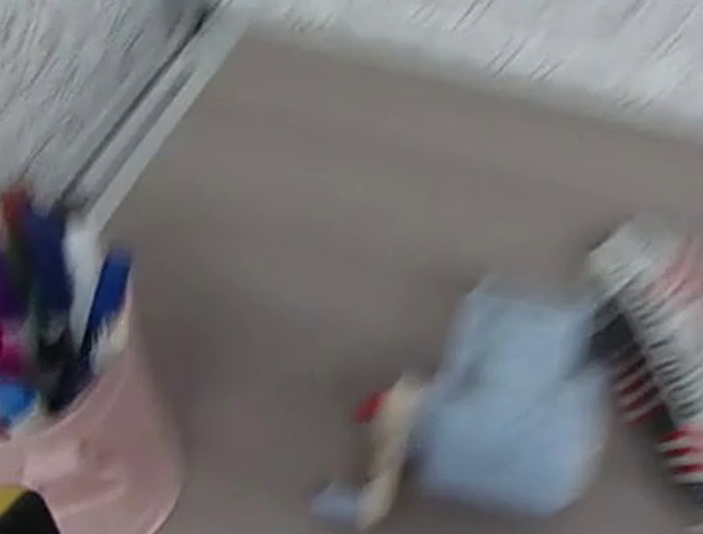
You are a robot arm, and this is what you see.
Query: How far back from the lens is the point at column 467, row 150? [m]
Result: about 0.496m
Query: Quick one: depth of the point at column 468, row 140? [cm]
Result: about 50.3cm
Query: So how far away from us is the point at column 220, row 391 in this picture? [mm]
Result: about 380mm
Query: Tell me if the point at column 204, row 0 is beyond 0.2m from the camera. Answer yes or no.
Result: yes
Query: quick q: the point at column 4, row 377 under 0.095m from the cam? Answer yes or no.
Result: no
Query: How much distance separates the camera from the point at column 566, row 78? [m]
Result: about 0.544m
